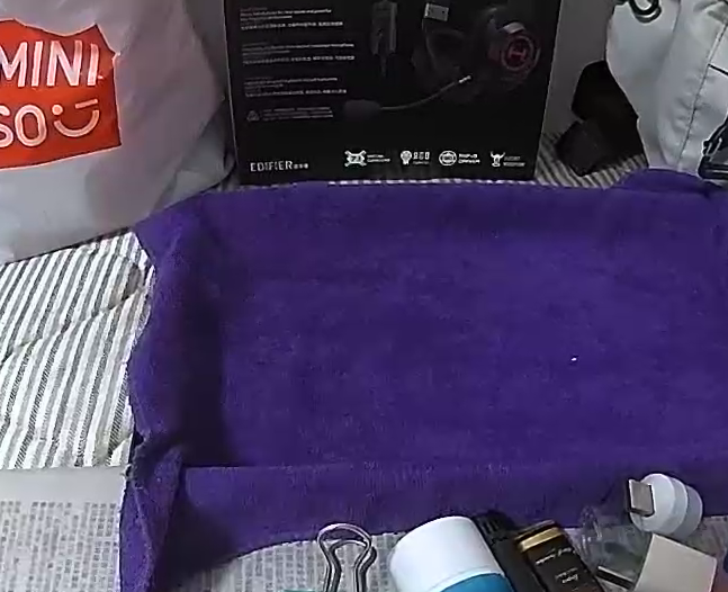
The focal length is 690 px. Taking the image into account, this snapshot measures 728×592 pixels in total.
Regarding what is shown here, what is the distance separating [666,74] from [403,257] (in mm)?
213

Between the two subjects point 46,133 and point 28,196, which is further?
point 28,196

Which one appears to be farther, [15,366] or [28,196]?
[28,196]

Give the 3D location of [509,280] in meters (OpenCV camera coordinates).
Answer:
(0.081, -0.010, 0.384)

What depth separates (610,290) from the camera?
0.380 metres

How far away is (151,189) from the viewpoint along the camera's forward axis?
0.428 metres

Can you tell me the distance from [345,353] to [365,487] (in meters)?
0.104

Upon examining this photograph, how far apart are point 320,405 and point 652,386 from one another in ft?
0.534

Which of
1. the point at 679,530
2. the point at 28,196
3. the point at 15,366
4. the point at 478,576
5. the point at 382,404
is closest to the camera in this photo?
the point at 478,576

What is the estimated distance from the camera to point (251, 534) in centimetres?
24.8

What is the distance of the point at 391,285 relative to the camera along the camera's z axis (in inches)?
14.96

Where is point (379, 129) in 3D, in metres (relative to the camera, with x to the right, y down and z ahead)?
(0.010, -0.113, 0.461)

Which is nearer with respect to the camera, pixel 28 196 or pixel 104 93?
pixel 104 93

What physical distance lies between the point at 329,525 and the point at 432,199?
0.700 feet

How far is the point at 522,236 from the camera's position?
40.6cm

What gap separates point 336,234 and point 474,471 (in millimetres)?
194

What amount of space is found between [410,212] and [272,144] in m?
0.119

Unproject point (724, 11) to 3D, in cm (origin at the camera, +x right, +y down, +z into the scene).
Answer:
(21.0, -18.3, 35.4)

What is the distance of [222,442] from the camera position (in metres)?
0.291

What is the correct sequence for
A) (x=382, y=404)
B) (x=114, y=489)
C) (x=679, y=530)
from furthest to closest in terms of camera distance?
(x=382, y=404), (x=114, y=489), (x=679, y=530)

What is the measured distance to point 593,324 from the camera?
35.5cm

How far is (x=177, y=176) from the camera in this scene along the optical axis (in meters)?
0.447

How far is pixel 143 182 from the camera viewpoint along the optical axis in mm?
416
